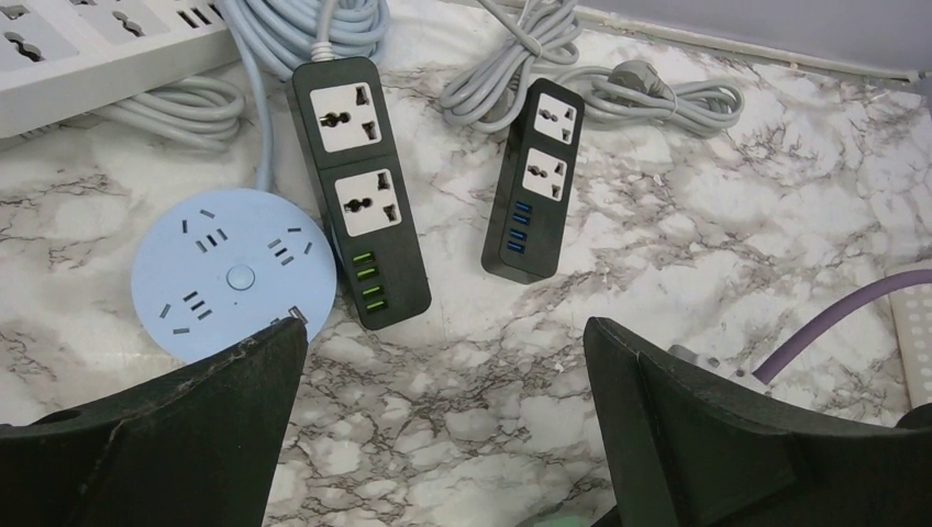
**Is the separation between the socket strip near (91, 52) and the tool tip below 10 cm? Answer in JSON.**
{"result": false}

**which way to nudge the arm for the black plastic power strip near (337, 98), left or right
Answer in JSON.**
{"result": "left"}

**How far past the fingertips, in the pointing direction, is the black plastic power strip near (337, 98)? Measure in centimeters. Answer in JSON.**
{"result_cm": 16.2}

